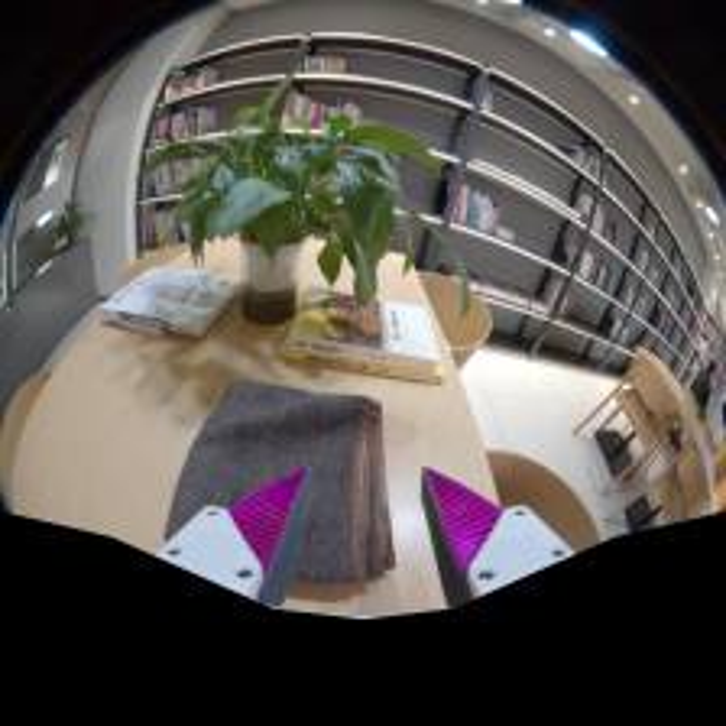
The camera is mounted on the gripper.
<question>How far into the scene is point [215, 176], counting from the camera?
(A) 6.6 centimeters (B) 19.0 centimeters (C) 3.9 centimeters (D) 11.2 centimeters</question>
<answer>B</answer>
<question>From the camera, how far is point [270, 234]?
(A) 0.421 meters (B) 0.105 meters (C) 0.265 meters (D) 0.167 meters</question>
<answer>C</answer>
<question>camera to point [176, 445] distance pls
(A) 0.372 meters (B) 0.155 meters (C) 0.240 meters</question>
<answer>C</answer>
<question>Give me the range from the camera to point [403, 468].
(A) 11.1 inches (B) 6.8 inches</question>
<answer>A</answer>
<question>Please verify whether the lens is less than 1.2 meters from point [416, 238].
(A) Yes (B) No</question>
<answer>B</answer>
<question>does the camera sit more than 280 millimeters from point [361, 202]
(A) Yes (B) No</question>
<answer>B</answer>
